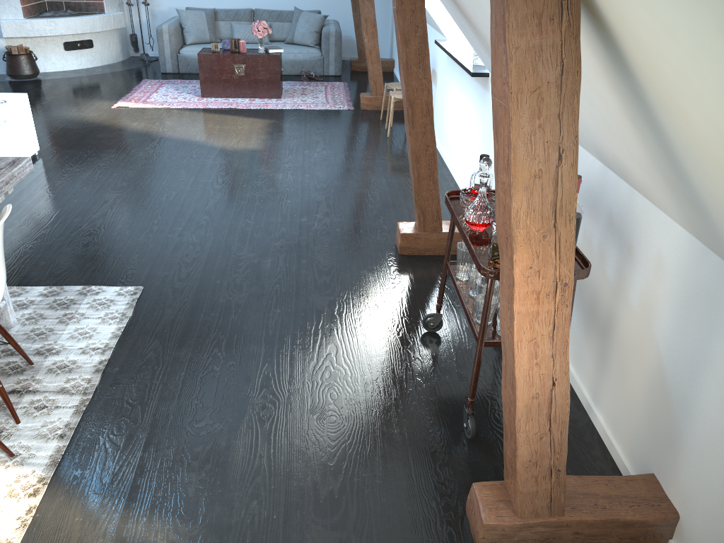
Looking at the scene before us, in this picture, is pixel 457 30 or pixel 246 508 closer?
pixel 246 508

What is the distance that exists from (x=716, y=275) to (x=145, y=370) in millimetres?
2230

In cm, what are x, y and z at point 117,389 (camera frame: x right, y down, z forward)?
(-103, 50, 263)

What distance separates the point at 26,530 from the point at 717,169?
2.20 metres

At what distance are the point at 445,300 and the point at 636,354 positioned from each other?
4.17ft

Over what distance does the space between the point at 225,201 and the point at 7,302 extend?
1830 mm

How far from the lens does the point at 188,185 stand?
187 inches

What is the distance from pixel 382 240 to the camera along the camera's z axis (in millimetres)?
3993

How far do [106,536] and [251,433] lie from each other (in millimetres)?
617

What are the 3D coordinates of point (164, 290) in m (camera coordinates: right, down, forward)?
(-1.06, 0.10, 3.37)

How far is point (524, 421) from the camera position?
174cm

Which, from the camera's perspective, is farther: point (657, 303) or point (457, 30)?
point (457, 30)

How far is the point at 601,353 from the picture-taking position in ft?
8.14

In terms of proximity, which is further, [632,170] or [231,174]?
[231,174]

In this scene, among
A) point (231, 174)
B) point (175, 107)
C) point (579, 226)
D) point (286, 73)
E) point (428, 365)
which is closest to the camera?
point (579, 226)

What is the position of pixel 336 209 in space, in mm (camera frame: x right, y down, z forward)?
(-177, -437, 4424)

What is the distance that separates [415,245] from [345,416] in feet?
4.96

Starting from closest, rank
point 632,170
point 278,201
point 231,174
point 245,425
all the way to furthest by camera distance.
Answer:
point 632,170 < point 245,425 < point 278,201 < point 231,174

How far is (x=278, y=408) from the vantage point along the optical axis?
2.56 meters

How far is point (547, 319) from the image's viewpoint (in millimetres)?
1577

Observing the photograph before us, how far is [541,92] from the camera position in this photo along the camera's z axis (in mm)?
1304

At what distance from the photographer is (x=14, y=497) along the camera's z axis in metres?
2.12

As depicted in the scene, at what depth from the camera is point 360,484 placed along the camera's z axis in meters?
2.22
